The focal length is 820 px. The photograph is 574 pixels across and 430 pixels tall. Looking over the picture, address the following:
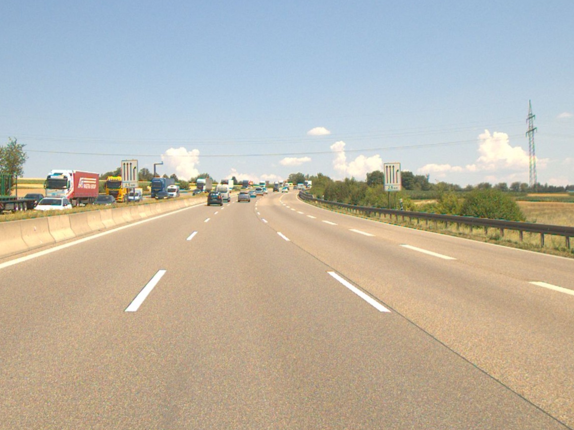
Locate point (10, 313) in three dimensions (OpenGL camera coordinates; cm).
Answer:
(-363, -123, -1055)

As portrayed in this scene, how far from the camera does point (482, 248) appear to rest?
85.9 feet

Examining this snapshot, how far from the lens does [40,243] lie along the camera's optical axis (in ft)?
77.2

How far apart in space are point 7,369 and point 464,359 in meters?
4.32

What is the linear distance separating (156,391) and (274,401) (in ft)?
3.16

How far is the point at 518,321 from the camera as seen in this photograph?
10738 millimetres

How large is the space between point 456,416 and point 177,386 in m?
2.21

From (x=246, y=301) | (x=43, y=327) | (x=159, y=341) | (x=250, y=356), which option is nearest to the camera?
(x=250, y=356)

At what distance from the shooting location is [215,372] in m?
7.23

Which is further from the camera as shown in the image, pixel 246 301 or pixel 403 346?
pixel 246 301

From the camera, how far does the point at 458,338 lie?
933 centimetres

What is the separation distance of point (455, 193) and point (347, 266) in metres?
35.7

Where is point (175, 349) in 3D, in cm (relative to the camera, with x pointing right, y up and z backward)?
(-114, -131, -833)

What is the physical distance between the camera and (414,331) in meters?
9.72

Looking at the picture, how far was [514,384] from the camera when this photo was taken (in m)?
7.13

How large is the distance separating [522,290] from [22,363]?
31.0 feet

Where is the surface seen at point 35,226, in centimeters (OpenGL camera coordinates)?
(-747, -32, -2386)

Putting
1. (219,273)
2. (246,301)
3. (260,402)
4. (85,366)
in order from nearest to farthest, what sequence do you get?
(260,402) → (85,366) → (246,301) → (219,273)

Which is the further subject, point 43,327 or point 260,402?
point 43,327

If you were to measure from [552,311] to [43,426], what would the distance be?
8304mm

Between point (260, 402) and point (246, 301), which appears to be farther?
point (246, 301)

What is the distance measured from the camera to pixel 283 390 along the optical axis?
6651mm

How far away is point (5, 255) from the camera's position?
1970cm
